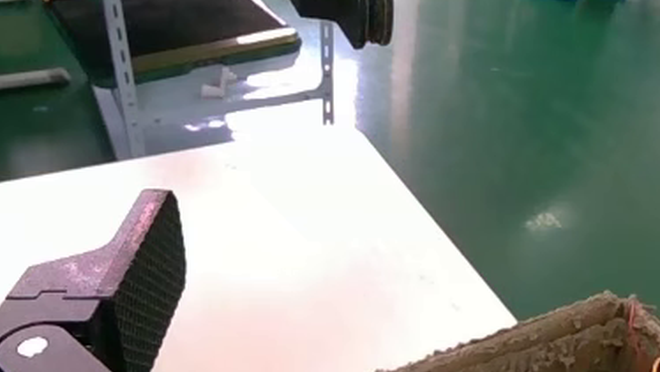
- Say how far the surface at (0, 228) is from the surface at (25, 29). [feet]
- roughly 7.2 ft
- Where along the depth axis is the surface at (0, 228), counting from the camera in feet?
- Close to 3.2 ft.
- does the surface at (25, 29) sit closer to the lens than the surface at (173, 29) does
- no
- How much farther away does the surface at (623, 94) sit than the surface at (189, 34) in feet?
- Around 2.3 ft deeper.
